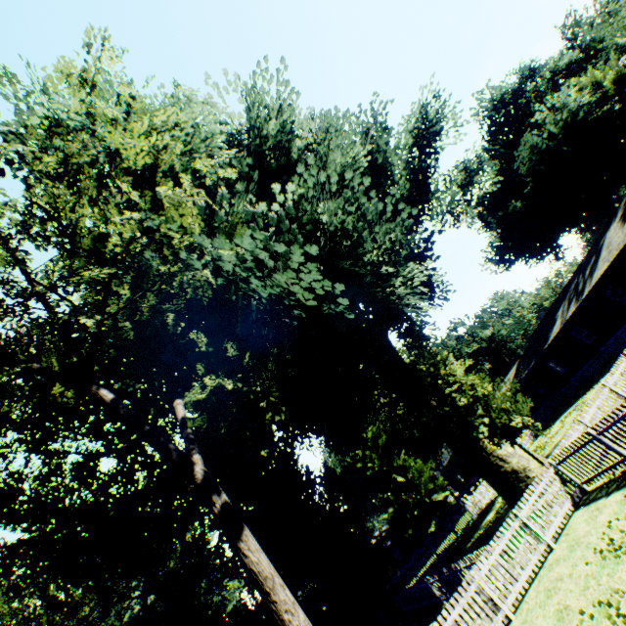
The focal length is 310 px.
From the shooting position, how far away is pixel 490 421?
1409 cm

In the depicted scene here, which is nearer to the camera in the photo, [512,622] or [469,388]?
[512,622]

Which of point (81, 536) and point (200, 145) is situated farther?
point (200, 145)

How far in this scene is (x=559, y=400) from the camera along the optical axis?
120 feet

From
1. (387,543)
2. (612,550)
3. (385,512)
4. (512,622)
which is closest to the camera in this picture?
(612,550)

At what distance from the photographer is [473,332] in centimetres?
6231

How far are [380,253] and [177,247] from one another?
11166mm

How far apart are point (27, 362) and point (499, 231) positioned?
4687cm

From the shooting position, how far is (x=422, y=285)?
3216 centimetres

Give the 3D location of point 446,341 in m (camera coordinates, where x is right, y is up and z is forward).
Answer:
(25.34, -5.48, 59.41)

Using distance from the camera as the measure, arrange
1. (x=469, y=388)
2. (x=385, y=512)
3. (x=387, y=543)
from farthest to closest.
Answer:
(x=387, y=543)
(x=385, y=512)
(x=469, y=388)

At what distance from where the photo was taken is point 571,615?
21.4 feet

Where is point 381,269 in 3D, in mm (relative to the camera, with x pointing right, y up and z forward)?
(3584, 2262, 16266)

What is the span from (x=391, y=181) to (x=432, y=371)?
20.6 meters

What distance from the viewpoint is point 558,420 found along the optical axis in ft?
96.6

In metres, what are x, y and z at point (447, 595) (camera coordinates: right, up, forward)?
(6.46, -13.55, 15.03)

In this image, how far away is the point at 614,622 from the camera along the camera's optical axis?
211 inches

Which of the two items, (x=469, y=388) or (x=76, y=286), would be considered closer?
(x=76, y=286)

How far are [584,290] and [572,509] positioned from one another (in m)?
23.8

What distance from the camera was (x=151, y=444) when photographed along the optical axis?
808 cm

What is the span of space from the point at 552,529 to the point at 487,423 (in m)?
4.63

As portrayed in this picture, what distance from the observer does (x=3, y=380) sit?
949 cm

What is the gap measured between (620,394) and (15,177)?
3462cm
